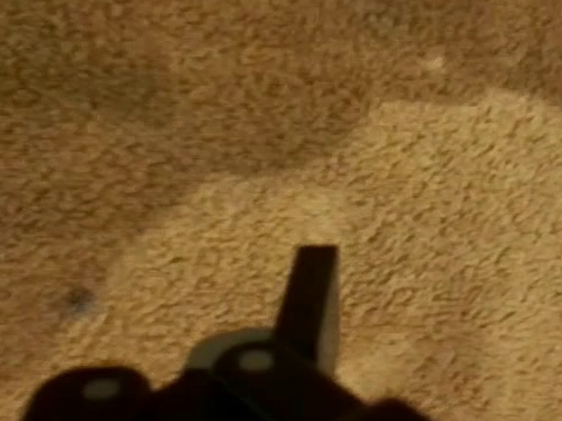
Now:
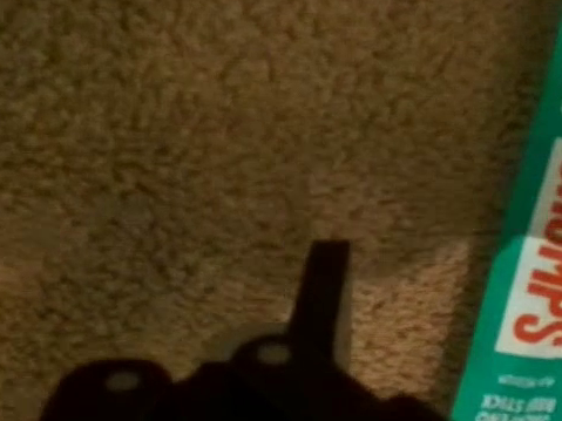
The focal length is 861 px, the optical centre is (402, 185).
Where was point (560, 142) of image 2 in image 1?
out of view
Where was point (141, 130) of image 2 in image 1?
[449, 299]
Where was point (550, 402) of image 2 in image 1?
out of view
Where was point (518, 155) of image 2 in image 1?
out of view
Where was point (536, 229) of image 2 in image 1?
out of view
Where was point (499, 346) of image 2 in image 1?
out of view
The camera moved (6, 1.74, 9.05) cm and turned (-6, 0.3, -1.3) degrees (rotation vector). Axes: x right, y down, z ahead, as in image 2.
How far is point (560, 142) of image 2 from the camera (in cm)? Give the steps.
In image 1: out of view, so can't triangulate
Estimated depth ≈ 17.2 cm
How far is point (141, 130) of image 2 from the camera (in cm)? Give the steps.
In image 1: (449, 299)
Lens distortion: small
Corrected for the turn = (449, 299) rotated by (6, -0.3, 1.3) degrees = (443, 209)
Disparity in x = 443 − 141 = 302 px
Pixels from centre = 443 − 402 = 41 px
Depth = (focal length × move right − pixels from centre × move ahead) / disparity = (861 × 6 − 41 × 9.05) / 302 = (5166 − 371.05) / 302 = 4794.95 / 302 = 15.9 cm
